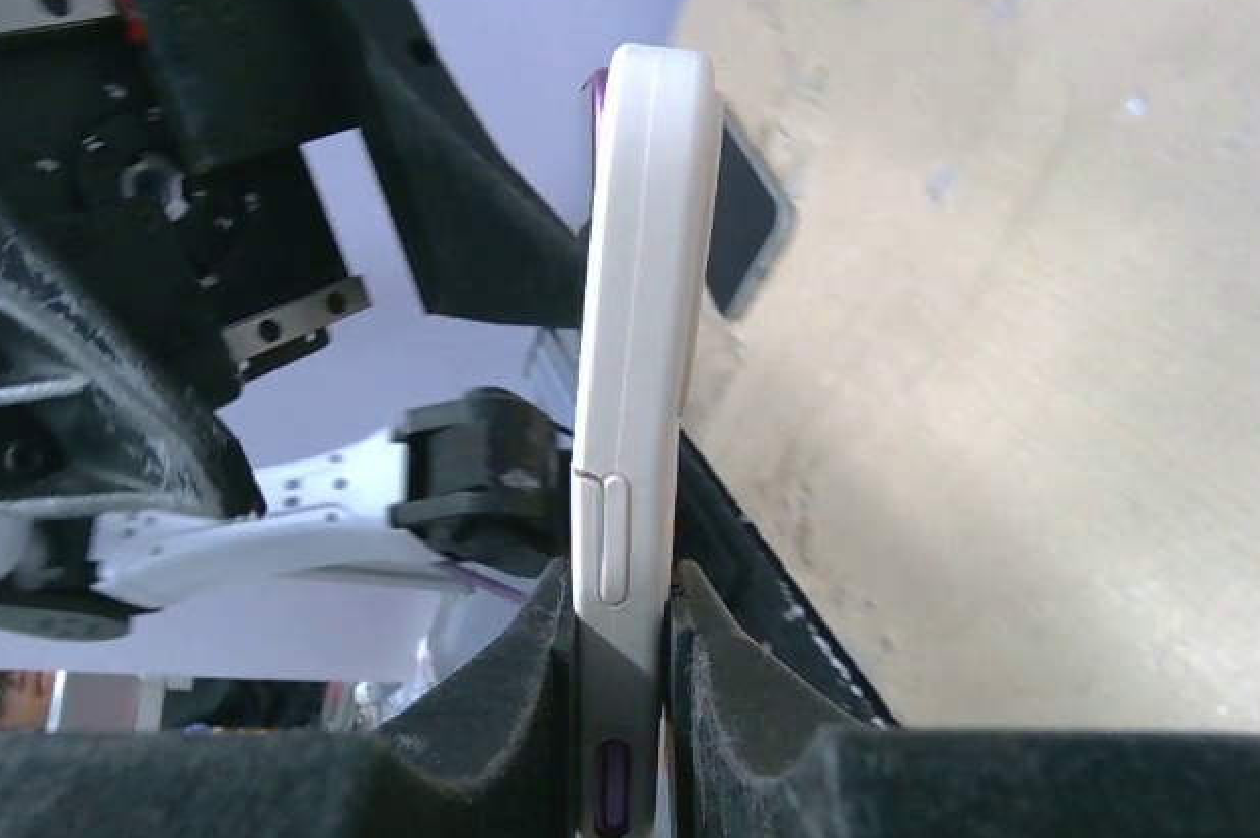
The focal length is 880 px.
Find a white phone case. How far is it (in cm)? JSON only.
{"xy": [641, 290], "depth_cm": 9.8}
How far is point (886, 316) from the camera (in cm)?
37.6
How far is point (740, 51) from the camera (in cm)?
52.2
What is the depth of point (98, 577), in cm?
47.9
